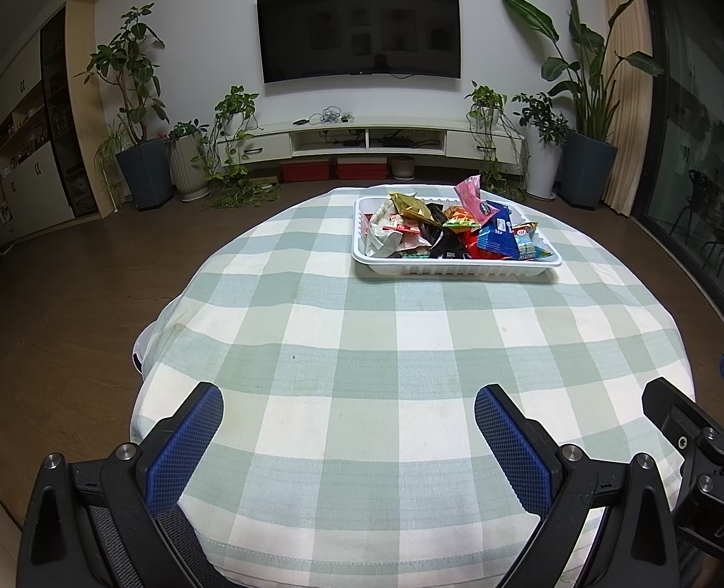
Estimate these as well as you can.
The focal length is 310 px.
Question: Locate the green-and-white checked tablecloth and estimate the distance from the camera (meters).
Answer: x=367, y=359, 0.264 m

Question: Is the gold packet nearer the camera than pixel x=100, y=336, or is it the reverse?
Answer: The gold packet

